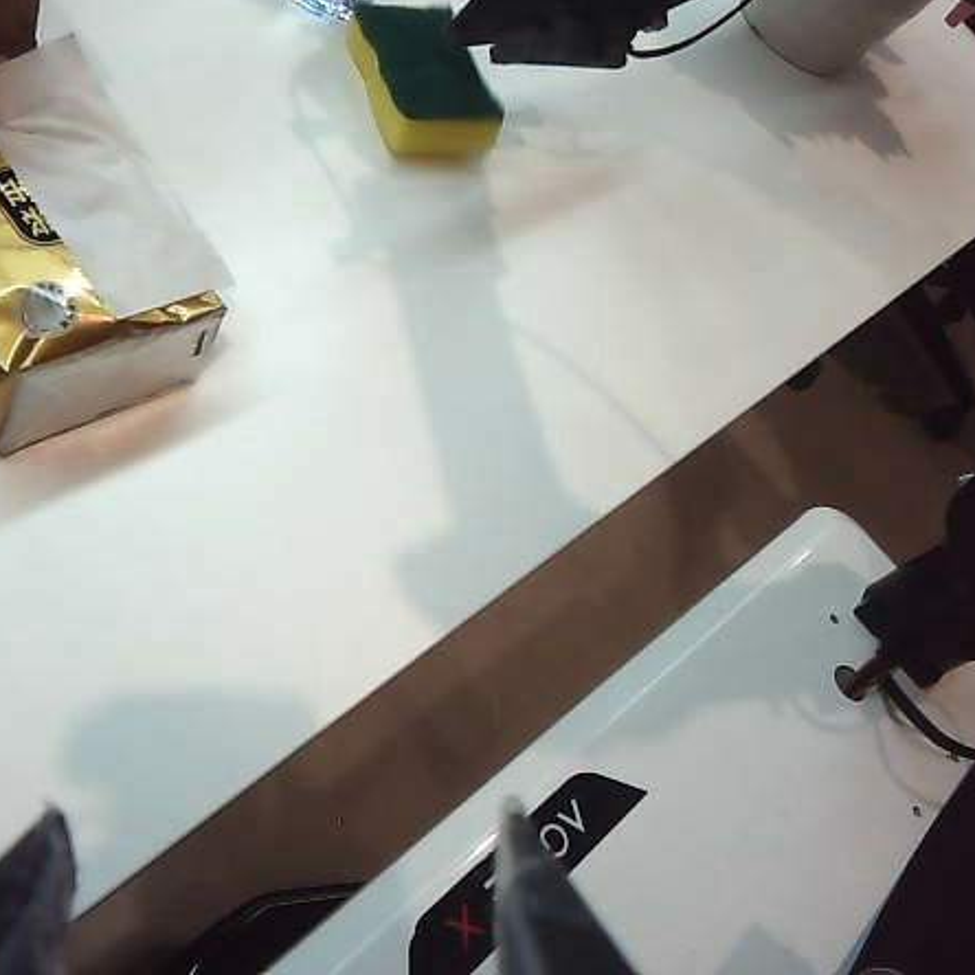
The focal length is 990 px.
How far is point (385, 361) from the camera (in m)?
0.523
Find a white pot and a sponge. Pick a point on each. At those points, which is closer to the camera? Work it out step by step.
White pot: pixel (846, 1), depth ~ 83.3 cm
Sponge: pixel (422, 82), depth ~ 61.5 cm
Comparison: 61.5 < 83.3
Closer: sponge
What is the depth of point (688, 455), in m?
0.582
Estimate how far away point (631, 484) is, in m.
0.548
